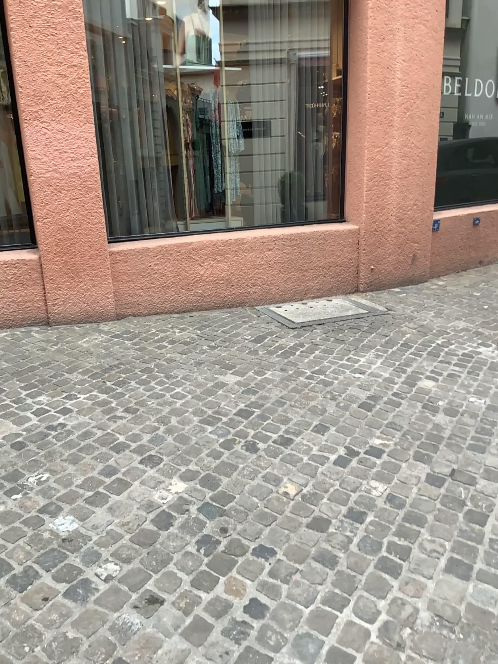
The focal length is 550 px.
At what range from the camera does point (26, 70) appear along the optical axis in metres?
3.94

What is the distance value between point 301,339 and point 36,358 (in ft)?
5.99

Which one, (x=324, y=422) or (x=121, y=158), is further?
(x=121, y=158)

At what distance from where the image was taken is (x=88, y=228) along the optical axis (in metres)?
4.25

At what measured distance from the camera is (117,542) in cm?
205

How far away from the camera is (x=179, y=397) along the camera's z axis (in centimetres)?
315

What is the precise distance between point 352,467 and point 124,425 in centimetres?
116

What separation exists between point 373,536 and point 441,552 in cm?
25

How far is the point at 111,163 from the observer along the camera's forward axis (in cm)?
476

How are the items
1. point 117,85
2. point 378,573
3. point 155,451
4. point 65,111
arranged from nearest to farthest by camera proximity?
point 378,573 → point 155,451 → point 65,111 → point 117,85

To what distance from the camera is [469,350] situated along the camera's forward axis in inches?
153

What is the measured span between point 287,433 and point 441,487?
77cm

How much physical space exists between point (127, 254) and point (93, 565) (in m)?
2.97

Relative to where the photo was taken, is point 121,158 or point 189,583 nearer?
point 189,583

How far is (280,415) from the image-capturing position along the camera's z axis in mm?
2984

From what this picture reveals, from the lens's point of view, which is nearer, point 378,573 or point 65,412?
point 378,573

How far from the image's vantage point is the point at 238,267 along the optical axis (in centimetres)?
493

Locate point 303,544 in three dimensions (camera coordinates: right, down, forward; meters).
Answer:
(0.21, 0.83, 2.08)

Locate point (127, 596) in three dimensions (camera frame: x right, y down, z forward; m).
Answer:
(-0.40, 0.90, 1.82)

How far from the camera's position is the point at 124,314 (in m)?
4.55

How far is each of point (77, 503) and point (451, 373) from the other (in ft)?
7.92

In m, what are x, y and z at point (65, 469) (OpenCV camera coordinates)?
(-0.82, 0.64, 2.46)

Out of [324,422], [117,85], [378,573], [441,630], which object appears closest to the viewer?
[441,630]
